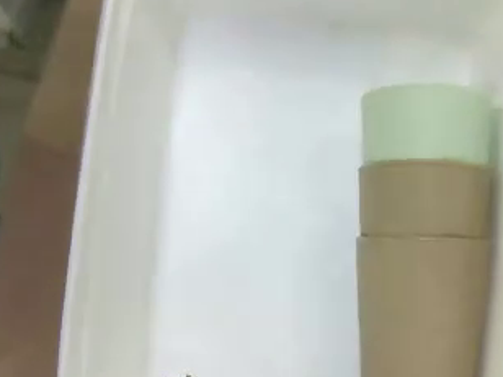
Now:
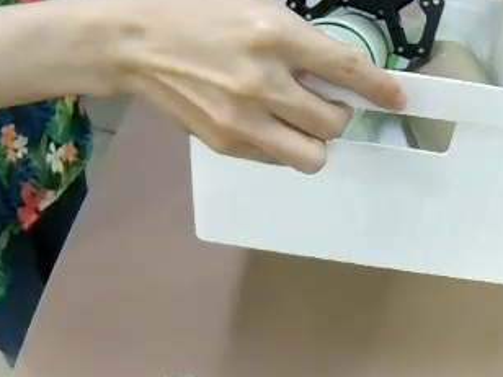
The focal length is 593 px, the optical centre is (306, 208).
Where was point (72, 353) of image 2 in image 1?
out of view
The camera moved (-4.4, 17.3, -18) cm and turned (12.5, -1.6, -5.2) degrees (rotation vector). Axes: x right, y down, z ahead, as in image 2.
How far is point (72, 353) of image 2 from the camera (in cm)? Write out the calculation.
In image 1: out of view, so can't triangulate
Estimated depth ~ 54.7 cm
